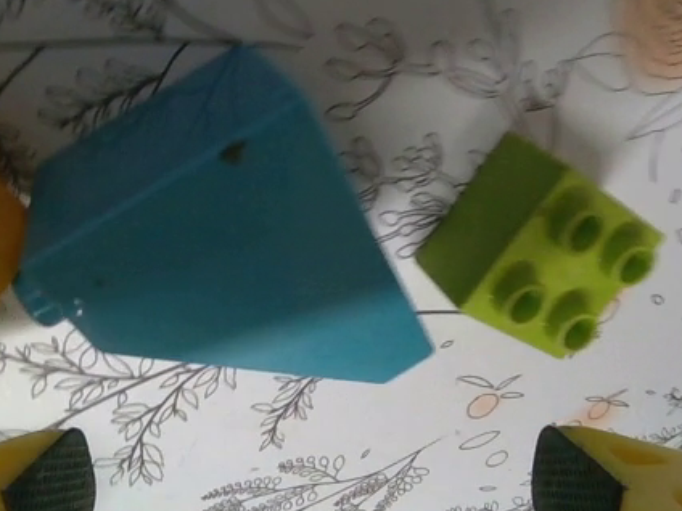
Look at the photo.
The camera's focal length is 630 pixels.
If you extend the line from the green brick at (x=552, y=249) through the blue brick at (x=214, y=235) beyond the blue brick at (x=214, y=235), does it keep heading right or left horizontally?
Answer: left
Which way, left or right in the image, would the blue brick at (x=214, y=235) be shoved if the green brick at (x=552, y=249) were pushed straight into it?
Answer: left
